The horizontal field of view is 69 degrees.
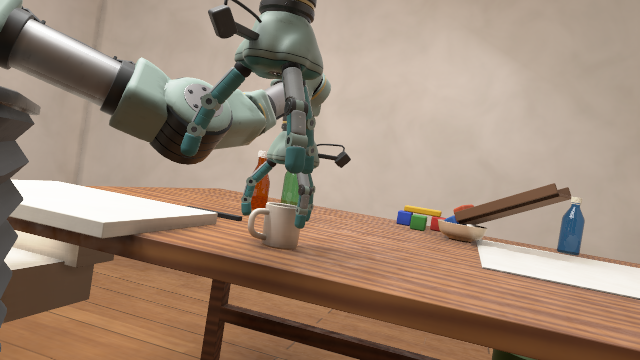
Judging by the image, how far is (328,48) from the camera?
349.7cm

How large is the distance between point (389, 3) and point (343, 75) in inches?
23.92

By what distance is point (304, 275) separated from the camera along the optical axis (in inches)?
26.03

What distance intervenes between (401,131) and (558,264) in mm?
2204

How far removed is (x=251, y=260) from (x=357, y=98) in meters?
2.844

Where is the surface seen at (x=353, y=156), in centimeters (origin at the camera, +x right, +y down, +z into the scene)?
(24.7, -17.3, 341.6)

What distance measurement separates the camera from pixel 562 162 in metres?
3.000

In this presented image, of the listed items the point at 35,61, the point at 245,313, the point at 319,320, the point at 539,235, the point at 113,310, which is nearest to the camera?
the point at 35,61

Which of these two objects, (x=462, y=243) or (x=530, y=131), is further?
(x=530, y=131)

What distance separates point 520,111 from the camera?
3.083m

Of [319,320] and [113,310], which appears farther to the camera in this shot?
[319,320]

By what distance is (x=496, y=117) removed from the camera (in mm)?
3127

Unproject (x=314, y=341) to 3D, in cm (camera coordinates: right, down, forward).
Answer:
(-2.2, 63.4, 182.1)

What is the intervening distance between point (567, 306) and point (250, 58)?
60.7 centimetres

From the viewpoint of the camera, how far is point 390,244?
1.108 m

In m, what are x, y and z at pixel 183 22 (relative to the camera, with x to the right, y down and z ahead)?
(-1.144, -1.319, 3.885)

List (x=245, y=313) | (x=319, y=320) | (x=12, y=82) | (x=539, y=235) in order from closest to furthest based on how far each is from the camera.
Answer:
(x=245, y=313), (x=319, y=320), (x=539, y=235), (x=12, y=82)

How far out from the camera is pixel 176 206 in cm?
99.7

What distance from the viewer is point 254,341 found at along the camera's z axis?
2.354 m

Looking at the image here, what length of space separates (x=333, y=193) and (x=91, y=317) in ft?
5.839

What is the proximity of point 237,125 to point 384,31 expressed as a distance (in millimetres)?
2978

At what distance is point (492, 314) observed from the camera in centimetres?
59.6

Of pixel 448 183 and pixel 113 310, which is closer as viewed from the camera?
pixel 113 310
